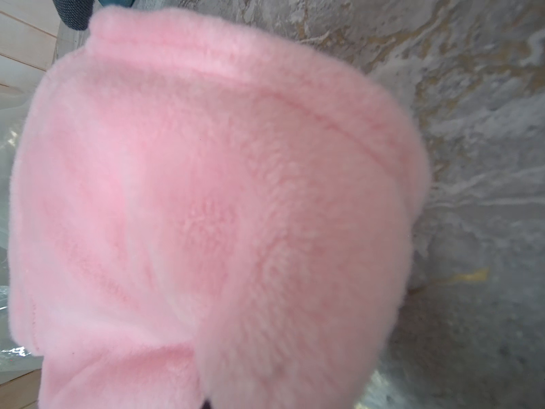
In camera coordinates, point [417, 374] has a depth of 0.093 m.
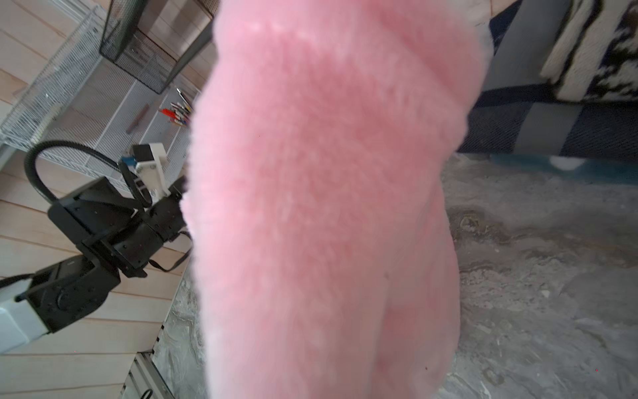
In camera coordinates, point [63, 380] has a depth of 0.527 m.
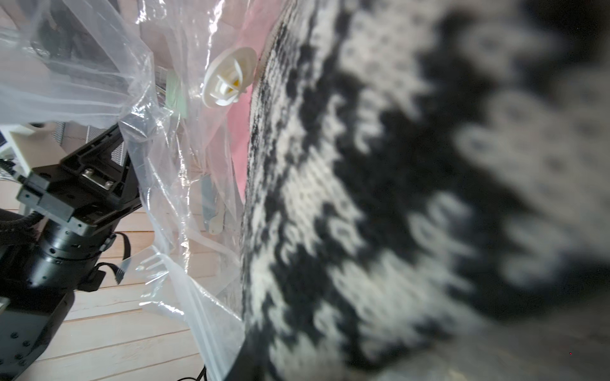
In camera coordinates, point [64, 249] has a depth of 0.218 m.
